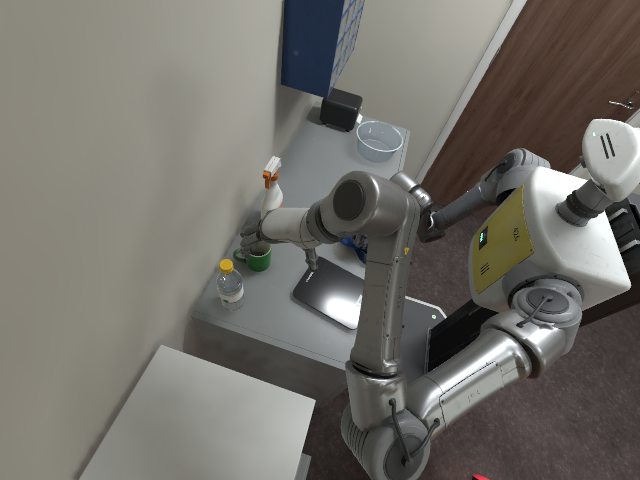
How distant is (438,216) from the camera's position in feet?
3.646

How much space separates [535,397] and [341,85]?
2105 millimetres

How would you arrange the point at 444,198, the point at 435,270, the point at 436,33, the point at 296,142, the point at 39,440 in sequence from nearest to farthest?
the point at 39,440
the point at 296,142
the point at 436,33
the point at 435,270
the point at 444,198

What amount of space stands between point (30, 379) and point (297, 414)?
0.482 m

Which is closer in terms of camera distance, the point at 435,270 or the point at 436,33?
the point at 436,33

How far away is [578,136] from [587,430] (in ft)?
5.238

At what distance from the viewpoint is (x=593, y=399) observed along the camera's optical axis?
1.710m

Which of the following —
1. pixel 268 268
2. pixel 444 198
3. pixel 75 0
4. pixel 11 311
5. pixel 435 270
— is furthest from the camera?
pixel 444 198

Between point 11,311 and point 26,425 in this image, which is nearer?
point 11,311

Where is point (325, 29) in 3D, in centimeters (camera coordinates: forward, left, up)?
(84.2, -1.5, 57.7)

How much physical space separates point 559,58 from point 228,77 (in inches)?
66.78

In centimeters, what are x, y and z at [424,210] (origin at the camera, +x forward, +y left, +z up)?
(87.5, -29.8, 8.4)

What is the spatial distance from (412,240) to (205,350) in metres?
0.997

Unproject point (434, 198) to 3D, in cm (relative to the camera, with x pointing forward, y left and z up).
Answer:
(238.8, -88.9, 32.2)

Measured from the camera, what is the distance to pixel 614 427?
1.641m

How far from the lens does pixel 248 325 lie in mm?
865

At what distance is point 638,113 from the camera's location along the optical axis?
62.12 inches

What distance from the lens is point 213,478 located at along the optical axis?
1.986 ft

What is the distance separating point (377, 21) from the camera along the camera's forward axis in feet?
5.254

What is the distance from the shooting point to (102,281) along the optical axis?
0.489 metres

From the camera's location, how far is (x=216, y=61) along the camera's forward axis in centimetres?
60.1

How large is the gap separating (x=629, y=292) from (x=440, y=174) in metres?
1.670

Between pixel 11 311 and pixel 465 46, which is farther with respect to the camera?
pixel 465 46
